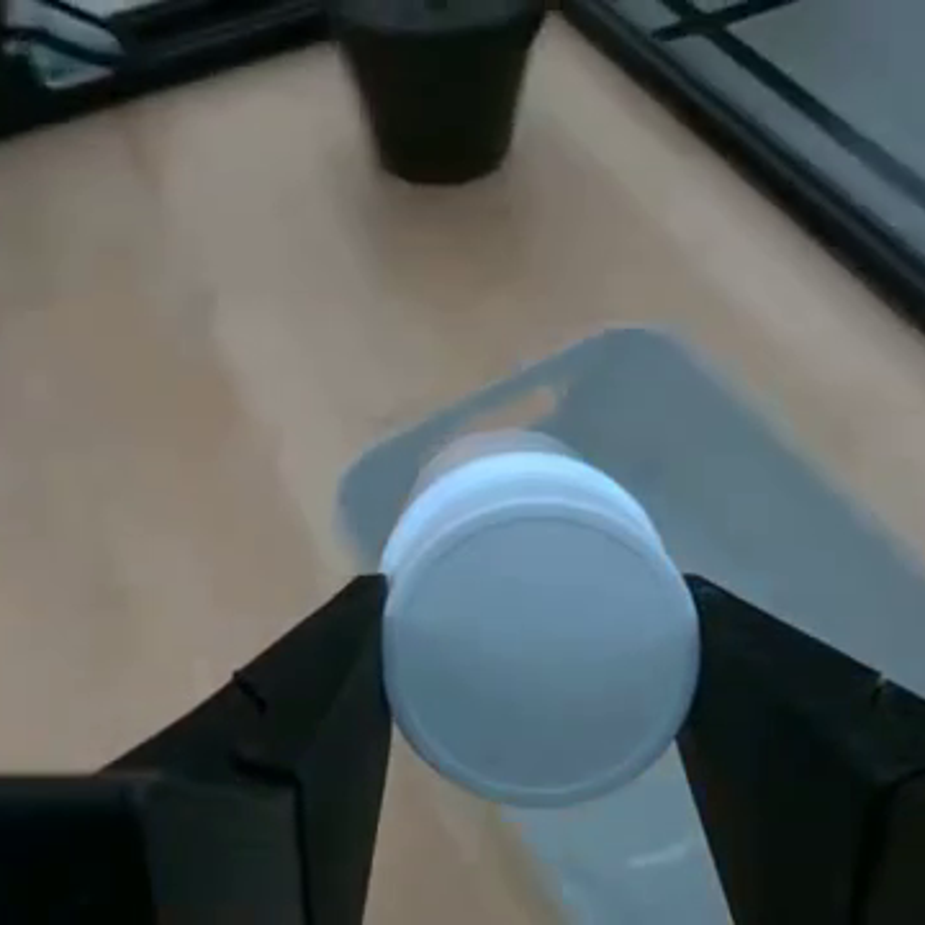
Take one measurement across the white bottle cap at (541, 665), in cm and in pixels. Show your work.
Actual size ≈ 4.1 cm
Edges: (534, 450), (546, 804)
Apparent size = √((546 − 534)² + (804 − 450)²) = 354 px
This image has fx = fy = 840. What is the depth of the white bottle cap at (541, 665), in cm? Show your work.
Distance from the camera = focal length × actual size / apparent size = 840 × 4.1 / 354 = 9.7 cm
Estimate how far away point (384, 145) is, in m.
0.459
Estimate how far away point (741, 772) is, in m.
0.082
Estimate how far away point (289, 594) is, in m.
0.332
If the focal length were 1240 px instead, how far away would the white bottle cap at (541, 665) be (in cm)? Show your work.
Distance from the camera = focal length × actual size / apparent size = 1240 × 4.1 / 354 = 14.4 cm
